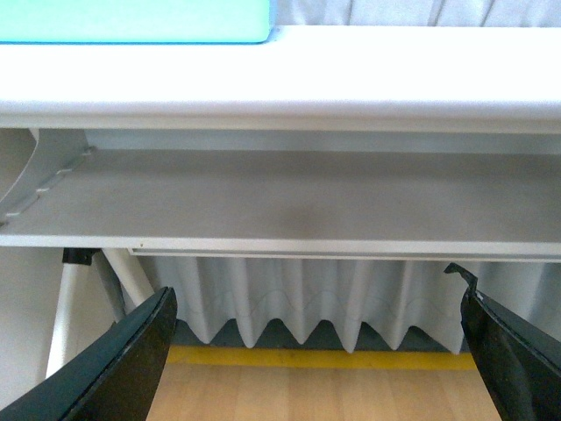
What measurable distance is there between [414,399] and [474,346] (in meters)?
0.82

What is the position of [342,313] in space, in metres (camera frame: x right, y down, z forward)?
(0.147, 0.232, 0.827)

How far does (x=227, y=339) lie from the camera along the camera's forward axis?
88.0 centimetres

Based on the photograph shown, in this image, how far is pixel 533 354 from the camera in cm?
7.3

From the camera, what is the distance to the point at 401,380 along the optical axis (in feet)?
2.65

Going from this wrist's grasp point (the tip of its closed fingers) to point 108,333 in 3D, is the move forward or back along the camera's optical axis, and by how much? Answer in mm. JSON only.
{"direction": "back", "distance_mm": 23}

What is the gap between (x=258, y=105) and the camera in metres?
0.21

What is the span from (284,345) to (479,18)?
77.0 centimetres

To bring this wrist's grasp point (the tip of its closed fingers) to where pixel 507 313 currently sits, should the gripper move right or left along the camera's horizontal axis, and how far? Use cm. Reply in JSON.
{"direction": "right", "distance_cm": 4.6}

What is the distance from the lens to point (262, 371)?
0.83 m

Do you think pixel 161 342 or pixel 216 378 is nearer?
pixel 161 342

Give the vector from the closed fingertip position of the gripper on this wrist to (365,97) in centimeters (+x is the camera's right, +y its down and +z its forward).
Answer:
(4.3, -9.2, 10.9)

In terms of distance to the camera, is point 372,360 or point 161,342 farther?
point 372,360

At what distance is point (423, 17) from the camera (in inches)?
20.89

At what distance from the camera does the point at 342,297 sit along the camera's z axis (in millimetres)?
840

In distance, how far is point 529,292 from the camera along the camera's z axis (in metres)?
0.76

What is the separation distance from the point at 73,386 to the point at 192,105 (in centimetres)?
18.3

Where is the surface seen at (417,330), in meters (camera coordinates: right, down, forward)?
(0.355, 0.296, 0.898)

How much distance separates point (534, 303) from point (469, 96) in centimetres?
77.7

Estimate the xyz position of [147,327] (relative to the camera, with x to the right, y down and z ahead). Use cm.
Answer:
(-3.1, 2.6, 8.1)

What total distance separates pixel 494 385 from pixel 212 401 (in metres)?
0.82

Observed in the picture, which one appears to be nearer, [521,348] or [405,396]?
[521,348]

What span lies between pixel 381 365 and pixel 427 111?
0.77m

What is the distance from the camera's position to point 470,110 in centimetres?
21.0

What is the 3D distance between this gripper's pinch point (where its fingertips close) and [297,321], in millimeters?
769
